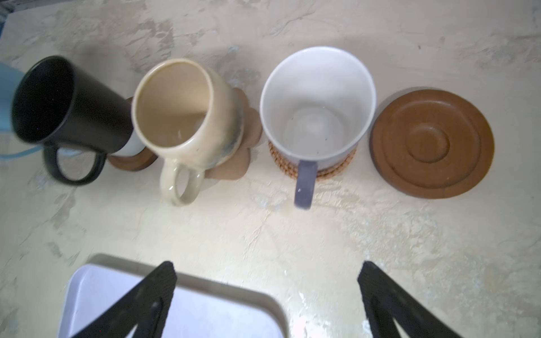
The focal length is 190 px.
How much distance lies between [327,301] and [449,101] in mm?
236

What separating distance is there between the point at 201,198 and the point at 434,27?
34.8 cm

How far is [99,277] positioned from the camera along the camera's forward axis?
269 mm

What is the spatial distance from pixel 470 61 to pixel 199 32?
35.8cm

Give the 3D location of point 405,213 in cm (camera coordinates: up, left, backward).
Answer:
(-4.7, -14.7, -20.3)

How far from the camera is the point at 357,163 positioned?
0.723 feet

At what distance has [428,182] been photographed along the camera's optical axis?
0.642 ft

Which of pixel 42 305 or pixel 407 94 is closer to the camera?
pixel 407 94

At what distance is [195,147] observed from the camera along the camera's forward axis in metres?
0.169

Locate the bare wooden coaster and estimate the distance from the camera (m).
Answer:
(431, 142), 0.201 m

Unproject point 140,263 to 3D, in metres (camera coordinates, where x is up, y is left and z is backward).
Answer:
(-0.125, 0.175, -0.262)

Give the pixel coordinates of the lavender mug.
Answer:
(317, 102)

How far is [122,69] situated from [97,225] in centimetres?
24.3

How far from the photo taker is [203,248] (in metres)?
0.245

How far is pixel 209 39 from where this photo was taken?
11.66 inches

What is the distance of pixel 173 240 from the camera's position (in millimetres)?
256

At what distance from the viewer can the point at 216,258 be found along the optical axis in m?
0.240

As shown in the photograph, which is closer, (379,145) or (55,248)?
(379,145)

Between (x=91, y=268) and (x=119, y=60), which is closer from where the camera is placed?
(x=91, y=268)
